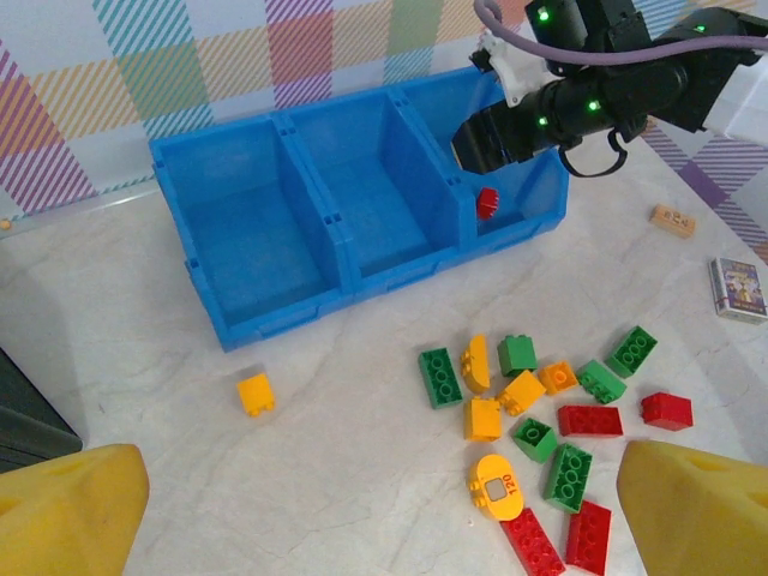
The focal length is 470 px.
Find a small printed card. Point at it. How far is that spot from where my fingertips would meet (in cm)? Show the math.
Where the fingertips would meet: pixel (381, 467), depth ~ 9.3 cm
Small printed card: pixel (738, 288), depth ~ 64.4 cm
Ahead = object depth - fingertip depth = 64.4 - 9.3 = 55.1 cm
Right of the fingertips ~ 49.8 cm
Down from the fingertips ~ -3.7 cm
Straight-line distance = sqrt(ahead**2 + right**2 + down**2) = sqrt(55.1**2 + 49.8**2 + (-3.7)**2) = 74.4 cm
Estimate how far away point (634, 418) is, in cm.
55.6
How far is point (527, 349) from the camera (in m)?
0.547
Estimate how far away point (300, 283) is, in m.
0.583
